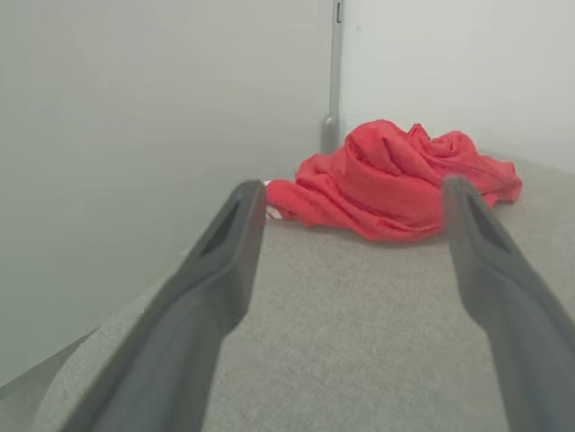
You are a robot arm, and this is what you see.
> Give me the depth of point (373, 69).
A: 32.5 inches
B: 18.1 inches
C: 105.3 inches
D: 58.5 inches
A
> Let me check the distance from point (347, 64) to point (437, 239).
A: 12.0 inches
B: 88.4 inches
C: 45.4 inches
D: 23.4 inches
D
> For this image, determine the depth of point (63, 66).
A: 18.7 inches
B: 13.2 inches
C: 9.4 inches
A
> Taking 1.4 inches as the threshold, is point (510, 325) beyond it from the camera?
A: No
B: Yes
B
> Compute the depth difference, point (347, 64) minus point (558, 172).
A: 11.1 inches
B: 15.9 inches
C: 22.6 inches
D: 32.3 inches
B
> Give the depth of point (437, 239) relative to the camera.
A: 14.5 inches
B: 8.0 inches
A
> How far is it from point (49, 91) over to point (558, 172)?
A: 21.5 inches
B: 71.7 inches
C: 32.1 inches
D: 47.9 inches
A
> Tell me how far into the scene point (49, 91) sits, measured from the camera.
A: 41.4 inches
B: 27.8 inches
C: 18.6 inches
C
